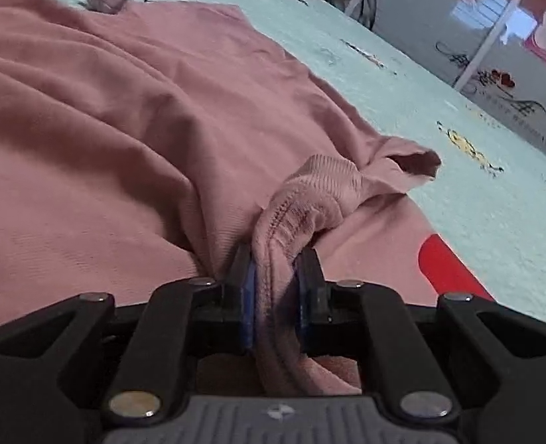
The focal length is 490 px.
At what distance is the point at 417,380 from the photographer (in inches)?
2.61

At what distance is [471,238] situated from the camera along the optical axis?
391mm

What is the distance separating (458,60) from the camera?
7.232 ft

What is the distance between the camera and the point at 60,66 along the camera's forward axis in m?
0.184

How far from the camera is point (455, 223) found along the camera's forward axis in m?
0.401

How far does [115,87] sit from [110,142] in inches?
1.40

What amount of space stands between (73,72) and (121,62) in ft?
0.067

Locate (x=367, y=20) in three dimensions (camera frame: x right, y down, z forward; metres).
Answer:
(0.479, -1.007, 2.327)

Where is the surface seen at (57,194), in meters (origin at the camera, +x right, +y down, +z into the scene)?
(-0.067, -0.007, 0.144)

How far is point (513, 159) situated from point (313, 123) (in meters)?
0.744

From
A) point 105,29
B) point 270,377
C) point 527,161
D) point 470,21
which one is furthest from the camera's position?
point 470,21

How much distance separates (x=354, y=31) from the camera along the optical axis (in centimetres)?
124.1

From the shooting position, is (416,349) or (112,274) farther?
(112,274)

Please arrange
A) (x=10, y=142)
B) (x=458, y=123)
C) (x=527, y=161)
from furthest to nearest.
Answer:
(x=527, y=161)
(x=458, y=123)
(x=10, y=142)

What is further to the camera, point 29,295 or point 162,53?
point 162,53

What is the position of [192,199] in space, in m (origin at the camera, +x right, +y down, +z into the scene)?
(-0.027, -0.007, 0.162)

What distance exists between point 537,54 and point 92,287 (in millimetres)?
2446

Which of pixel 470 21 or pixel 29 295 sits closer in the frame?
pixel 29 295

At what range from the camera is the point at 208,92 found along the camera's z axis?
28.5 centimetres

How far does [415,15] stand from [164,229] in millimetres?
2416

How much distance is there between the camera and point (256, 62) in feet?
1.340

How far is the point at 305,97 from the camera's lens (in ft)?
1.246

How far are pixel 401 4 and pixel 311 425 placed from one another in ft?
8.263
